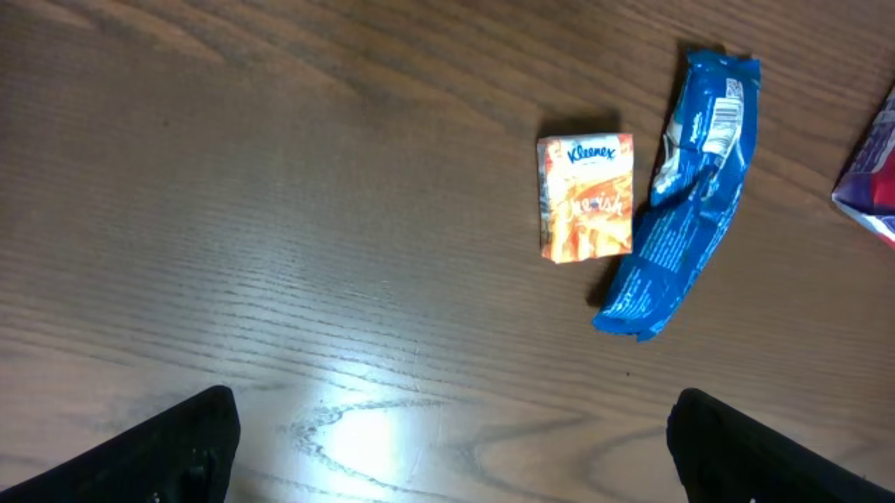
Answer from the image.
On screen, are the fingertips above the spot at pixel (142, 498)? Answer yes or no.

Yes.

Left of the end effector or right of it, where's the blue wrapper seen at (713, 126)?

Hmm, right.

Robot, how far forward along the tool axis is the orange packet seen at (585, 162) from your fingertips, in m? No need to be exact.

Roughly 0.19 m ahead of the tips.

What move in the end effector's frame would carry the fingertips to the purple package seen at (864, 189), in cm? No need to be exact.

It's 29 cm right, 3 cm down and 24 cm forward.

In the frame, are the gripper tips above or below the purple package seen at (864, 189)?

The gripper tips appear below the purple package seen at (864, 189) in the frame.

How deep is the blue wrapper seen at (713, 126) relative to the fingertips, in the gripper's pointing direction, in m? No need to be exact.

0.21 m in the pointing direction.

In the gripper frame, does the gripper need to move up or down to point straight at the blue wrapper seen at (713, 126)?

In the tool frame, the vertical direction toward the blue wrapper seen at (713, 126) is up.

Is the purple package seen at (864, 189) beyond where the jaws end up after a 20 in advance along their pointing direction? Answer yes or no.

no

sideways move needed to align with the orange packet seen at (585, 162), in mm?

78 mm right.

